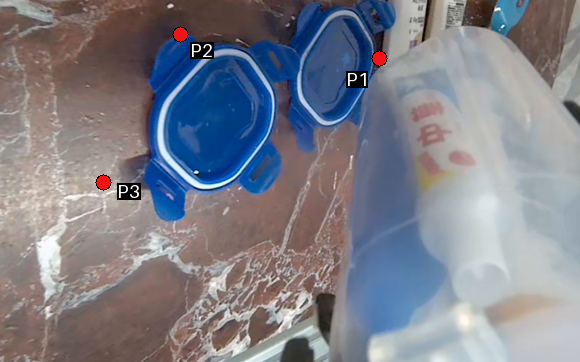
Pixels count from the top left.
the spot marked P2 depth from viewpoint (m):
0.259
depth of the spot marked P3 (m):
0.264
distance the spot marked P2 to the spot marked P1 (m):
0.180
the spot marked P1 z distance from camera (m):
0.379
